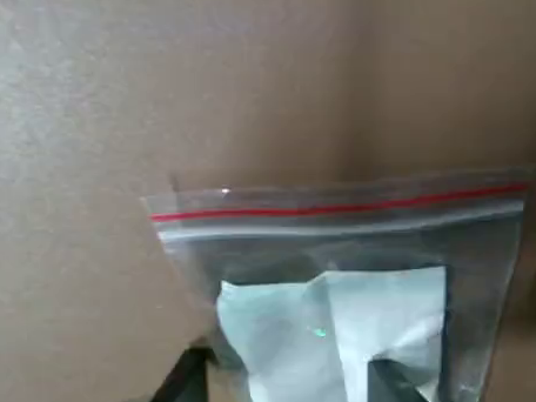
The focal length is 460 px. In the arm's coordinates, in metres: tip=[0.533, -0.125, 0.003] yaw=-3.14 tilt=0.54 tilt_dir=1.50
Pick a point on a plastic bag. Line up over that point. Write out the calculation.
Plastic bag: pixel (320, 282)
Where the gripper would land: (292, 364)
Error right in the image ≈ 0.010 m
Error up in the image ≈ 0.048 m
Image right, in the arm's axes = (cos(yaw), sin(yaw)) = (cos(-3.14), sin(-3.14)) = (-1.000, -0.002)
Image up, in the arm's axes = (-sin(yaw), cos(yaw)) = (0.002, -1.000)
Move = error right × image right + error up × image up = 0.010 × (-1.000, -0.002) + 0.048 × (0.002, -1.000) = (-0.010, -0.048) m
Goal = tip + move = (0.533, -0.125) + (-0.010, -0.048) = (0.523, -0.173) m
Distance to move = √((-0.010)² + (-0.048)²) = 0.049 m
Lined up to begin with (within 0.02 m)? 0.049 ≥ 0.02, so no
